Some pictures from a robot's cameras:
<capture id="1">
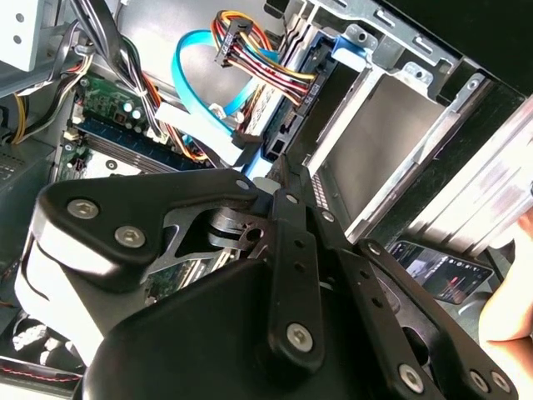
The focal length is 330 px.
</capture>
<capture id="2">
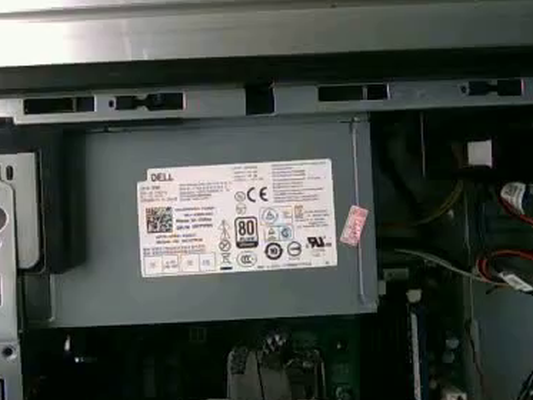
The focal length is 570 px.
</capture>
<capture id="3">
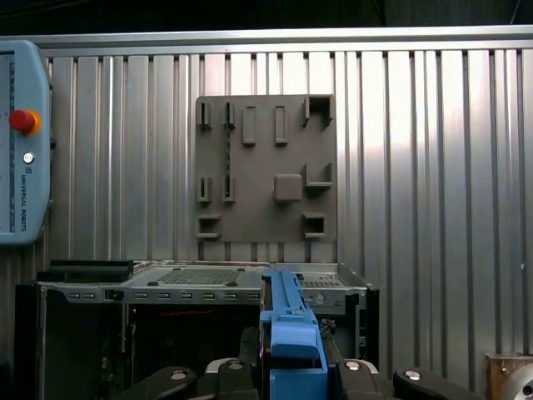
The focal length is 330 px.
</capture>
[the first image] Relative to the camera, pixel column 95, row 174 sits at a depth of 35.2cm.
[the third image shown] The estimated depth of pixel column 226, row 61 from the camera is 50.0cm.
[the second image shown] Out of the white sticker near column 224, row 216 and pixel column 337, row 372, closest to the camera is the white sticker near column 224, row 216.
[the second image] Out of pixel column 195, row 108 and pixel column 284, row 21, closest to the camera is pixel column 195, row 108.
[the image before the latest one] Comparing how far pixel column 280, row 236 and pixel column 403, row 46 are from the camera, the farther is pixel column 403, row 46.
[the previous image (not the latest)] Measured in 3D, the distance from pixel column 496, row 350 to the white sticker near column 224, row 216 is 25.1cm.
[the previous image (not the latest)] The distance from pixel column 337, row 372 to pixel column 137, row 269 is 19.9cm.
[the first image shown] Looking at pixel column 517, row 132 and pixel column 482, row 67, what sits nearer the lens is pixel column 482, row 67.
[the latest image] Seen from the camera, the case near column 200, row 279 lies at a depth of 35.9cm.
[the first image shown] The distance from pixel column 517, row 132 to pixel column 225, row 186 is 37.9cm.
